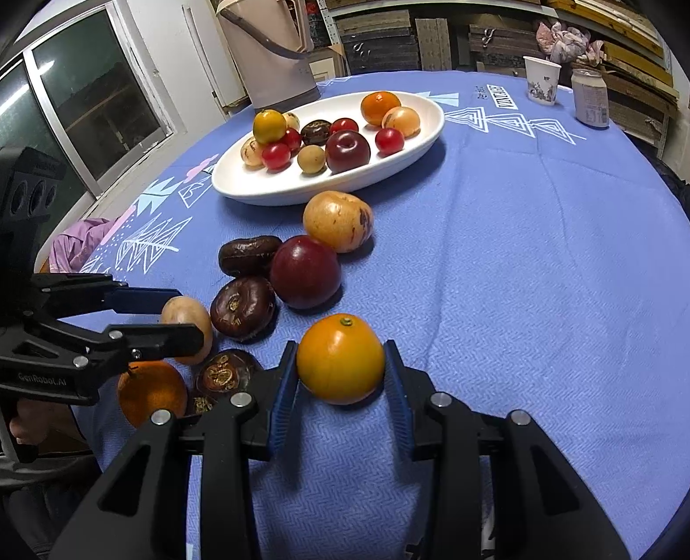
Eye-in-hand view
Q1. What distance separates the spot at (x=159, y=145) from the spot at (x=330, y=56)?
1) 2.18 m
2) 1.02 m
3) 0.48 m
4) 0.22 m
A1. 2) 1.02 m

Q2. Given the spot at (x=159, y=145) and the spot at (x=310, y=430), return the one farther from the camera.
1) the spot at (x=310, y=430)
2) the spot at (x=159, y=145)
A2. 2) the spot at (x=159, y=145)

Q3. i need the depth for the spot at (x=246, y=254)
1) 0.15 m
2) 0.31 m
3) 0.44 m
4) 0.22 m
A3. 1) 0.15 m

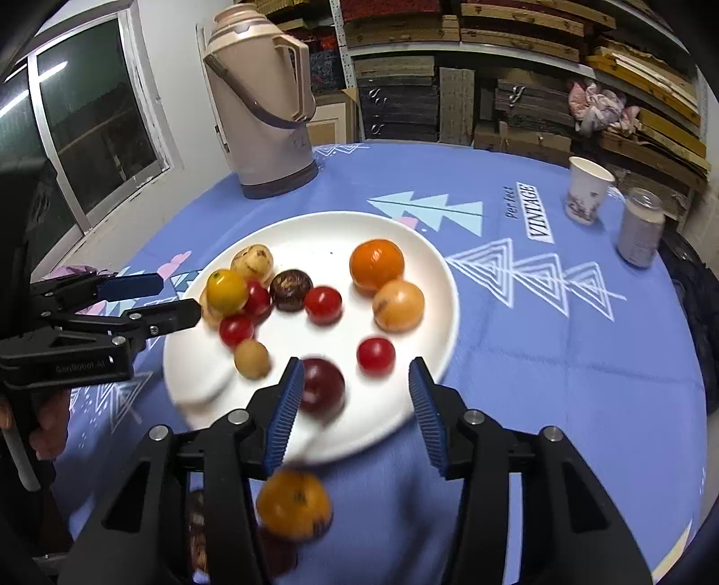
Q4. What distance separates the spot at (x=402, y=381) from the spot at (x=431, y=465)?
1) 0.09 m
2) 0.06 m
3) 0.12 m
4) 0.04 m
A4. 2) 0.06 m

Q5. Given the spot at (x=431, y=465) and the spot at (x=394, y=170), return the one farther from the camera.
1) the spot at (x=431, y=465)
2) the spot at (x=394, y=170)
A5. 2) the spot at (x=394, y=170)

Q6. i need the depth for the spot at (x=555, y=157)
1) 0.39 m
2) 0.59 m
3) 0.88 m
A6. 3) 0.88 m

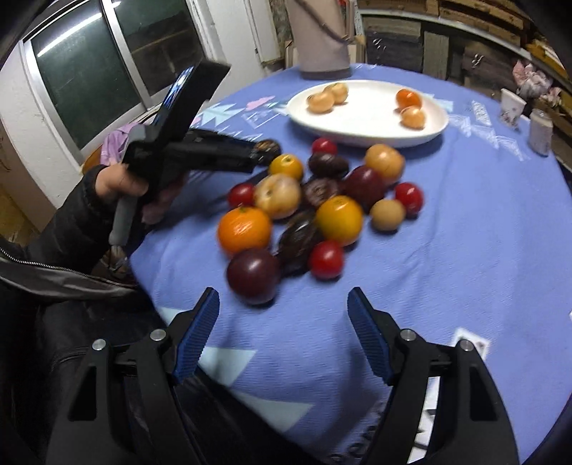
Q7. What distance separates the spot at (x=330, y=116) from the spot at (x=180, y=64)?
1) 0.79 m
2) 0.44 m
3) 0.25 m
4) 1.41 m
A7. 4) 1.41 m

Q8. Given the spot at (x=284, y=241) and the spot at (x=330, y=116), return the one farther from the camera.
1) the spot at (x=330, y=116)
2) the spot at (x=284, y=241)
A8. 1) the spot at (x=330, y=116)

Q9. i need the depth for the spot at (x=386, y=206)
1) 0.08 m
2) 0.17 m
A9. 2) 0.17 m

